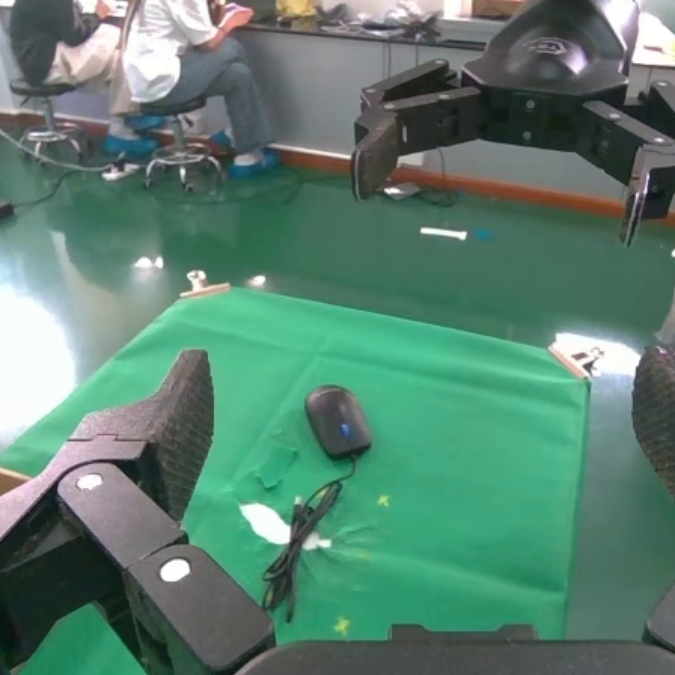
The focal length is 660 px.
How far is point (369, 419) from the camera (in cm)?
74.2
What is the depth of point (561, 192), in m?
2.96
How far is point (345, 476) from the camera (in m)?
0.67
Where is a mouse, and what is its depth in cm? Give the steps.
Location: (339, 421)
Edge pixels: (312, 431), (364, 412)
Apparent size = √((364 - 312)² + (431 - 412)²) = 55 px
True size ≈ 6.0 cm
Depth = focal length × true size / apparent size = 660 × 6.0 / 55 = 72.0 cm
